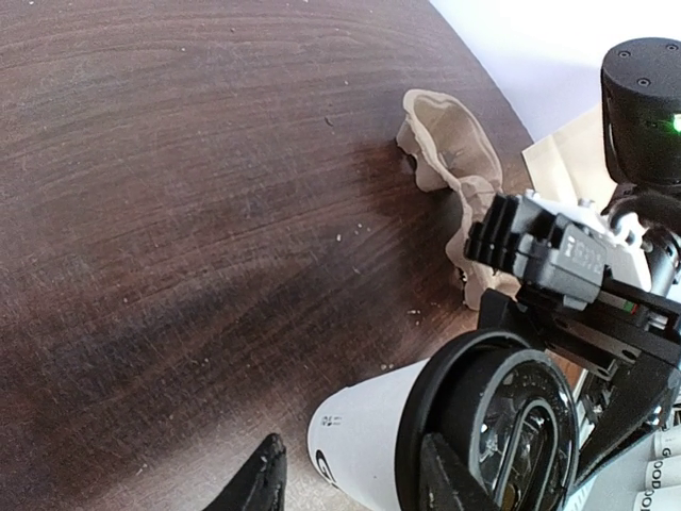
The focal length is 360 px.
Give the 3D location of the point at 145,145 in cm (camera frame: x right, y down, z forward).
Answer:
(-12.5, -7.4, 18.7)

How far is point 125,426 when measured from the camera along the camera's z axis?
0.452 feet

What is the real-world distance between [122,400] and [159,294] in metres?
0.058

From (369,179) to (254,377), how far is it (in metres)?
0.171

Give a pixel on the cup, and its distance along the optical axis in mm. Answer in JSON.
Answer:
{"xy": [366, 437], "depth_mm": 130}

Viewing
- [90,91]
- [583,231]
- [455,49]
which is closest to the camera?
[583,231]

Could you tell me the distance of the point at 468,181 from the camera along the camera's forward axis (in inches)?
10.85

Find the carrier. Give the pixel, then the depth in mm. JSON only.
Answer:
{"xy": [448, 149], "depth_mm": 331}

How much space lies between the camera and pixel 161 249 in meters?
0.176

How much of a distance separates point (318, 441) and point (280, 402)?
3.1 centimetres

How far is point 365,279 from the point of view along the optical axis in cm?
24.1

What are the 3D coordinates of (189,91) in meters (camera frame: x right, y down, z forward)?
(-0.112, -0.122, 0.214)

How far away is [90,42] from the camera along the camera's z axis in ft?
0.593

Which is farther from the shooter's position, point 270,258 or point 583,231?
point 270,258

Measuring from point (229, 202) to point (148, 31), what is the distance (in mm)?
169

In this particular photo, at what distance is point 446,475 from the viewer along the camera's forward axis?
0.070 metres

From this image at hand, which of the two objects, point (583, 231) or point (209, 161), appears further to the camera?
point (209, 161)

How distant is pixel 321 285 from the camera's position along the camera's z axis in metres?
0.222

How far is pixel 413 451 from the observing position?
0.314 feet

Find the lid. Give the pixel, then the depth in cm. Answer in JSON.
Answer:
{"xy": [500, 416], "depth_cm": 9.8}
